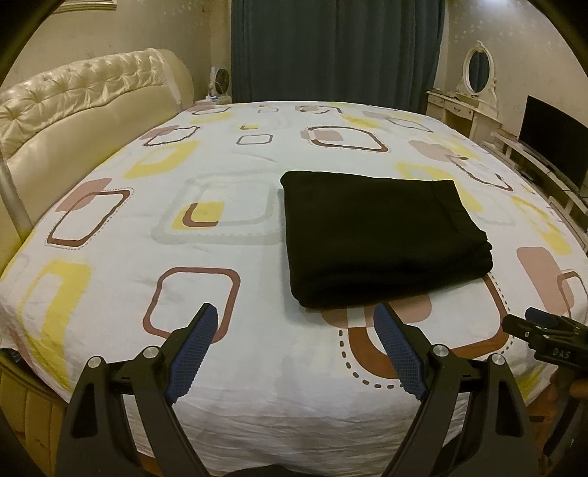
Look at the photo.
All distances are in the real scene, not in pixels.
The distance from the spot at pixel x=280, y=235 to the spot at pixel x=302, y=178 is 98 mm.
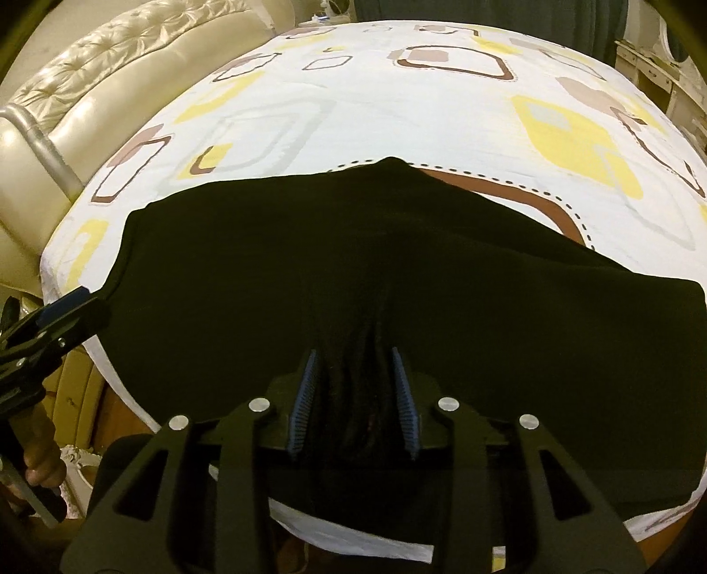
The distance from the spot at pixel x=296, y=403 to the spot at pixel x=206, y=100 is 814 mm.
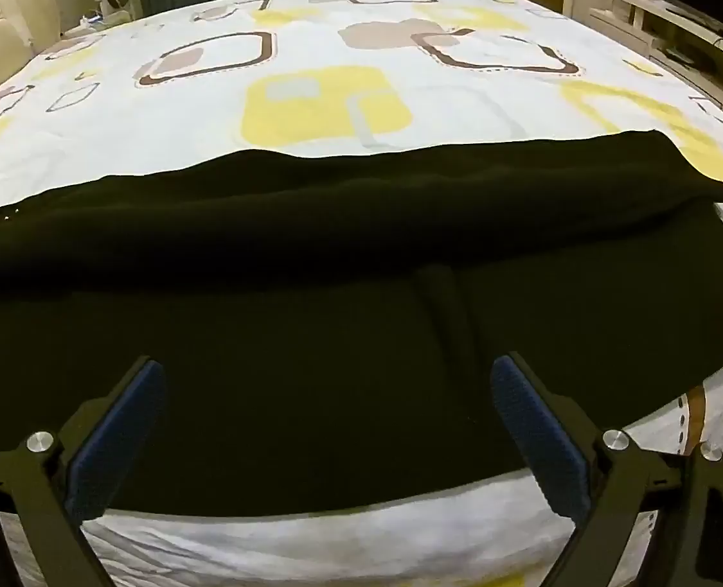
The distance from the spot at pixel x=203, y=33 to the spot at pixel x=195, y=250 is 816 mm.
